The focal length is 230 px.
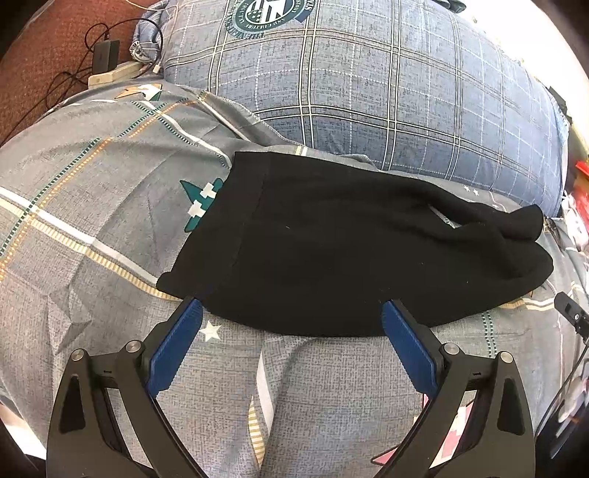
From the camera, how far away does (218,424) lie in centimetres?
9.8

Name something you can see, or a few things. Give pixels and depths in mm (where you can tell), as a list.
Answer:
- big blue plaid pillow (368, 92): 308 mm
- grey patterned bedsheet (92, 228)

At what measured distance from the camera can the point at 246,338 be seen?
0.469ft

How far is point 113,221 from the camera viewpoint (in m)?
0.146

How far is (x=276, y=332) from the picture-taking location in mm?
147

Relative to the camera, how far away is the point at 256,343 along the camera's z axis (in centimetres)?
14.1

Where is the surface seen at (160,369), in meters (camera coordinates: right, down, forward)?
(-0.047, 0.046, 0.061)

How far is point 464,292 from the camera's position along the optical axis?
17.0 centimetres

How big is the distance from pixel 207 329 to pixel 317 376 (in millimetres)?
83

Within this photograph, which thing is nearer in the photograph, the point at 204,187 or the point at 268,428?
the point at 268,428

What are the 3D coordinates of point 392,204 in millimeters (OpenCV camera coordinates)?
(123, -44, 254)

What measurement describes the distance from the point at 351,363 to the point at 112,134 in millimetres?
303

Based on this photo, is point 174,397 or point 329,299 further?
point 329,299

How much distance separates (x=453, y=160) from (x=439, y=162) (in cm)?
3.7

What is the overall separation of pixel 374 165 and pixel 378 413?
39.2cm

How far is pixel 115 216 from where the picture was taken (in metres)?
0.149

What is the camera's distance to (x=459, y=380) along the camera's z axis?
0.154 ft

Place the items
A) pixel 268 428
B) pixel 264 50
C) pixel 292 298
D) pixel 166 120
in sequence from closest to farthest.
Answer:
1. pixel 268 428
2. pixel 292 298
3. pixel 166 120
4. pixel 264 50
